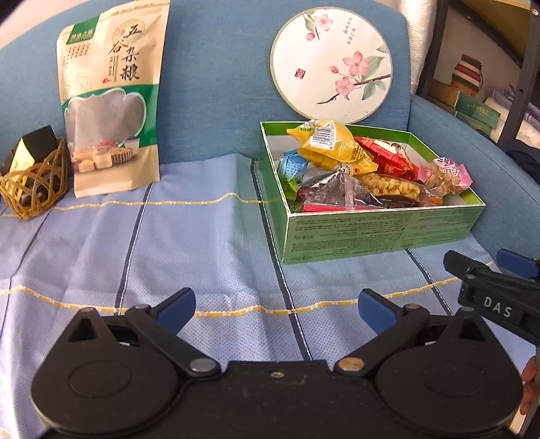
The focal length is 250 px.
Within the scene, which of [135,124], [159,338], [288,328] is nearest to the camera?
[159,338]

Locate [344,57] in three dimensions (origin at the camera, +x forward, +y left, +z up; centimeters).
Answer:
(31.1, -10.4, 26.9)

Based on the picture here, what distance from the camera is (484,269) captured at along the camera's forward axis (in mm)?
136

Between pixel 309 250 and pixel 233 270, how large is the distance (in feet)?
0.251

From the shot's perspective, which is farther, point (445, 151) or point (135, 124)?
point (445, 151)

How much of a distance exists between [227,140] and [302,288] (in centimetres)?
26.2

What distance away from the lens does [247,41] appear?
0.972 ft

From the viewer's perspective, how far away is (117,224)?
0.849 feet

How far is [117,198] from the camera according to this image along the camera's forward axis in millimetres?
291

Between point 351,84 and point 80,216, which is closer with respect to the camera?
point 80,216

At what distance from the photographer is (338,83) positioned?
0.336m

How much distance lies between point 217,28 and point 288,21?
10.5 cm

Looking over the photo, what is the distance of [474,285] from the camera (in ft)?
0.436

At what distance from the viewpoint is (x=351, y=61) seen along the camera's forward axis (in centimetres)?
31.5

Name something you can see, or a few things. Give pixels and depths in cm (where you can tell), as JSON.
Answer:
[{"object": "round floral fan", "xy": [332, 66], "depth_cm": 31.9}, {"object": "striped blue cloth", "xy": [209, 256], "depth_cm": 24.6}, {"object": "tall grain pouch", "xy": [111, 101], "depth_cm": 24.4}, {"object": "dark clear bag", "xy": [334, 192]}, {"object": "blue packet", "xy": [291, 165], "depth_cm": 26.3}, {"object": "woven basket", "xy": [34, 182]}]

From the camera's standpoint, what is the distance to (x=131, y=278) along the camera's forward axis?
21.3cm

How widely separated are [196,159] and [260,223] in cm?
17.3

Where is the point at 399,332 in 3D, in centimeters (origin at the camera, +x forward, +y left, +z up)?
(7.2, -4.0, -3.3)
